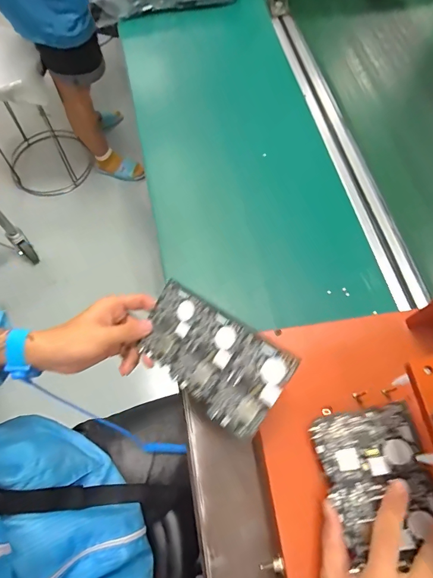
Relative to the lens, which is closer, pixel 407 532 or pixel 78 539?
pixel 407 532

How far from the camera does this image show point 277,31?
2.462 feet

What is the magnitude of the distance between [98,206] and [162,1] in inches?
34.31

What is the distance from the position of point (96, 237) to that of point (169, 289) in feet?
4.14

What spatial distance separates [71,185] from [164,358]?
1.33 meters

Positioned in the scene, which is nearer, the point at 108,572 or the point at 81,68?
the point at 108,572

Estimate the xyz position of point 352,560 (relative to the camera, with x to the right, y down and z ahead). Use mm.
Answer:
(111, 224, 279)

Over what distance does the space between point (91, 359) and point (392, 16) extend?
92.5 cm

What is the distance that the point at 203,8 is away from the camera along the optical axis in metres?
0.77

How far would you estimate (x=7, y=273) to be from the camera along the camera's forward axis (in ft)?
4.35

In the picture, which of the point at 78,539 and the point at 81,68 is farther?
the point at 81,68

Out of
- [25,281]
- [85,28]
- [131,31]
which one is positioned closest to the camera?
[131,31]

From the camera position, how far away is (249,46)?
2.556ft

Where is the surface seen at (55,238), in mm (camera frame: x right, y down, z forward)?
(-727, -220, 1533)

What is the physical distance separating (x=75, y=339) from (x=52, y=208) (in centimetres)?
133.6

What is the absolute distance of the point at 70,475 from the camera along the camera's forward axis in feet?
1.33

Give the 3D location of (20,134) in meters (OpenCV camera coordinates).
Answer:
(-0.779, -0.602, 1.376)

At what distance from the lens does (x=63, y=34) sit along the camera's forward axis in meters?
1.03

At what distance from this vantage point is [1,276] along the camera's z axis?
132.0 centimetres

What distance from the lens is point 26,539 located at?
1.087 feet

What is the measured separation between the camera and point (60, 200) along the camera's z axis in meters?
1.48

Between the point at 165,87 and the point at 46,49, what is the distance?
1.761 feet

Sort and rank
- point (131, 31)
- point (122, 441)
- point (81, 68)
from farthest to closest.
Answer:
point (81, 68) → point (131, 31) → point (122, 441)
